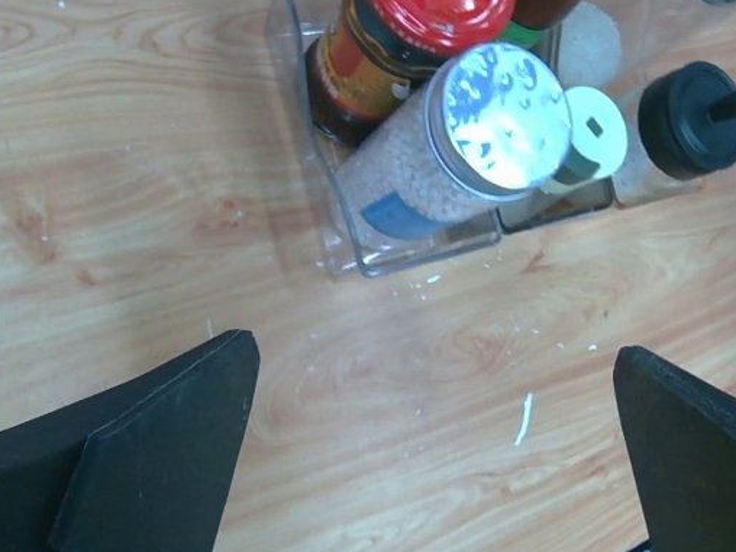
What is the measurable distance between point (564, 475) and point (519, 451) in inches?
1.50

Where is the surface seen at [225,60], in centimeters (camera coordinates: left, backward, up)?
(7.8, -35.4, 11.9)

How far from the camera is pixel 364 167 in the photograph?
0.299m

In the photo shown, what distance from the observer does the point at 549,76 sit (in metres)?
0.236

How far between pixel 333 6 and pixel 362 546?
313 mm

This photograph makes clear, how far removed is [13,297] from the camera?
0.308 meters

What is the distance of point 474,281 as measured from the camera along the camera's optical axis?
1.272ft

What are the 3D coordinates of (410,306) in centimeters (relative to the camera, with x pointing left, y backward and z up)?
(-2.6, -37.2, -1.8)

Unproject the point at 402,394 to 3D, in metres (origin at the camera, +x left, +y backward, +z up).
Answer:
(-0.021, -0.364, -0.069)

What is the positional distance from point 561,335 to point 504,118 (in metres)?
0.217

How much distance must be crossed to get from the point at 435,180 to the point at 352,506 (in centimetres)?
19.4

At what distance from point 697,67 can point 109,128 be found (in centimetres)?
31.1

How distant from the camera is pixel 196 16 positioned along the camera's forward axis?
0.352 meters

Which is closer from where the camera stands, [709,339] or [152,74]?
[152,74]

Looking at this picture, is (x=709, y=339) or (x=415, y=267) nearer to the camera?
(x=415, y=267)

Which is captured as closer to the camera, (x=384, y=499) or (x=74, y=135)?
(x=74, y=135)

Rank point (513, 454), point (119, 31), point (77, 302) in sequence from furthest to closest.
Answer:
1. point (513, 454)
2. point (119, 31)
3. point (77, 302)

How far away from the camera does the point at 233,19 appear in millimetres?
358

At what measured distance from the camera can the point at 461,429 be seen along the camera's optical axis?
373mm

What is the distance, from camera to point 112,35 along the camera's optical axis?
0.336 meters

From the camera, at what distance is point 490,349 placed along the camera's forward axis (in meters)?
0.386

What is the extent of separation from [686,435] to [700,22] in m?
0.283

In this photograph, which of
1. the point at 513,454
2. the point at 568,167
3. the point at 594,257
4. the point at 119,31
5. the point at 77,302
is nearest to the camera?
the point at 568,167
